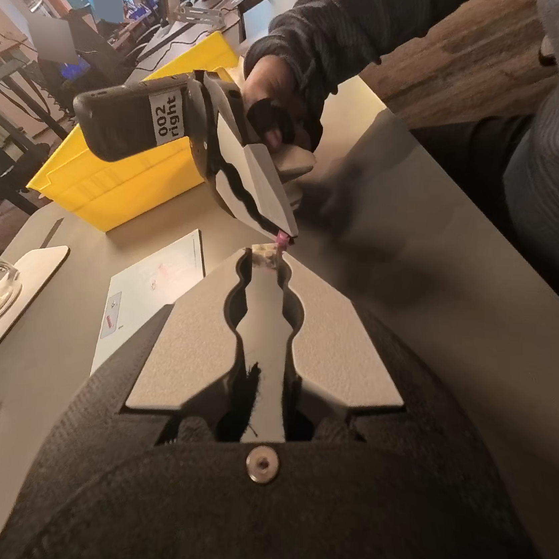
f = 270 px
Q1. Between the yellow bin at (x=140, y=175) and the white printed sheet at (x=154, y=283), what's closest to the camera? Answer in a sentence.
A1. The white printed sheet is closest.

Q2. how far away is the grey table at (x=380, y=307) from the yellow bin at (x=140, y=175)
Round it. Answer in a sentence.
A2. My estimate is 0.33m.

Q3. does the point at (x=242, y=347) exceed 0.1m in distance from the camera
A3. No

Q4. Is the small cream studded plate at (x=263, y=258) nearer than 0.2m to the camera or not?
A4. Yes

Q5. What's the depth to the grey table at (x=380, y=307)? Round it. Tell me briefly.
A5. 0.17m, roughly.

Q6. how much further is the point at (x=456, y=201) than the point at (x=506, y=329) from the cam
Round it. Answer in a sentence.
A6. Depth difference is 0.06m.

